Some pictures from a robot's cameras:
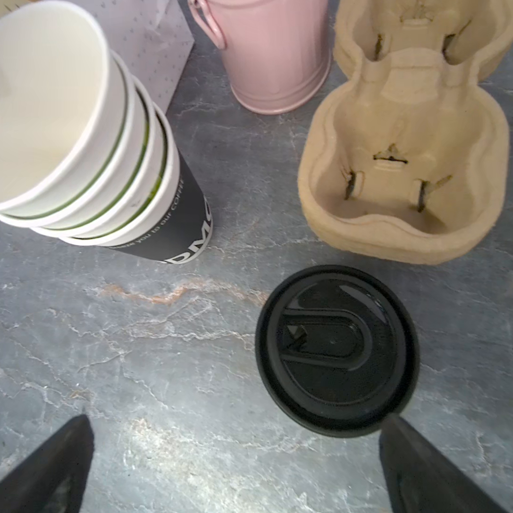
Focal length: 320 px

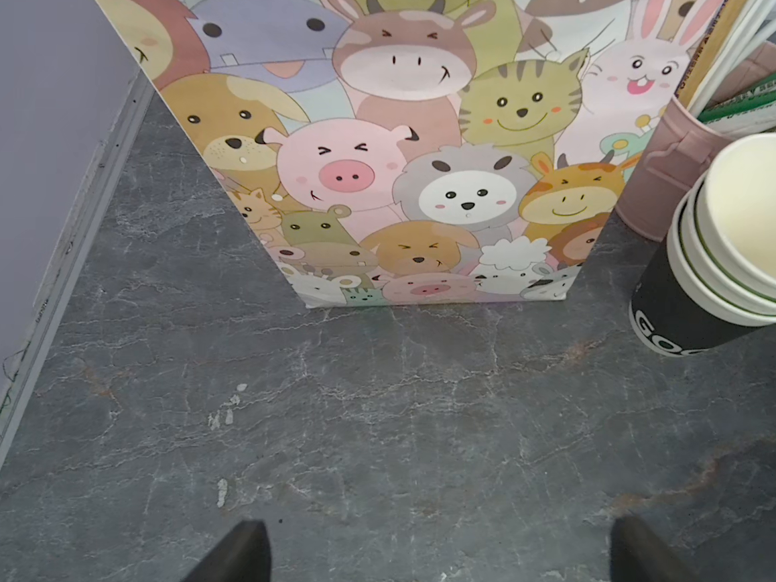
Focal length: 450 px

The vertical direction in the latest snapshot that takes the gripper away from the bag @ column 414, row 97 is down.
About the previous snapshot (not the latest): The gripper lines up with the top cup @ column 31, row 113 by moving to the left.
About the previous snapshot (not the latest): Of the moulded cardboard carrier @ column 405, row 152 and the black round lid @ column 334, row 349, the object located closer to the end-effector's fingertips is the black round lid.
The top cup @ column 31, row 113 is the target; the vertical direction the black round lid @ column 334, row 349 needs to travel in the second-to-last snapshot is up.
